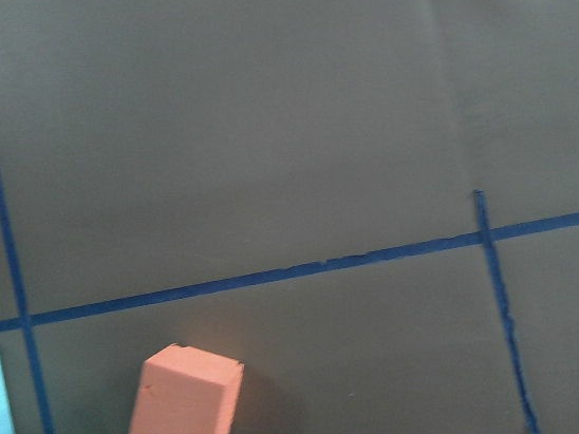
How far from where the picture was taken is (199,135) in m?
0.411

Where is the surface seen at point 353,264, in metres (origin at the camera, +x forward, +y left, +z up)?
(0.395, -0.052, -0.038)

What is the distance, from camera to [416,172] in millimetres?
391

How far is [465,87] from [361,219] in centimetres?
13.4

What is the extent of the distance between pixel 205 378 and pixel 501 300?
234mm

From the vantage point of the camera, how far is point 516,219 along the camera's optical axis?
1.253ft

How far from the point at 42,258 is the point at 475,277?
35.8cm

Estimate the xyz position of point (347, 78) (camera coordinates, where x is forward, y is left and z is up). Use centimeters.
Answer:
(39.8, -4.7, 11.3)

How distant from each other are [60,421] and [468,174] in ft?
1.287

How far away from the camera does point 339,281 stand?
0.396 m

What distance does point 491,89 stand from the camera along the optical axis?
1.264 feet

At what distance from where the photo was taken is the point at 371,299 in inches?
15.47

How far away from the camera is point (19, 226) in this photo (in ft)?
1.399

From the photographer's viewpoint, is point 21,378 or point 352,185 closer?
point 352,185

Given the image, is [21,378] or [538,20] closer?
[538,20]

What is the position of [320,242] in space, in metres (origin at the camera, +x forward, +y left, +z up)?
(0.398, -0.025, -0.021)

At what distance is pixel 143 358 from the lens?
41.1 centimetres

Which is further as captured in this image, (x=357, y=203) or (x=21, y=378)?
(x=21, y=378)

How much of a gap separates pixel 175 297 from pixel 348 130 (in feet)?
0.647

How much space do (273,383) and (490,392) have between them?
0.563 feet

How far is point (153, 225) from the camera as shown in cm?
41.4
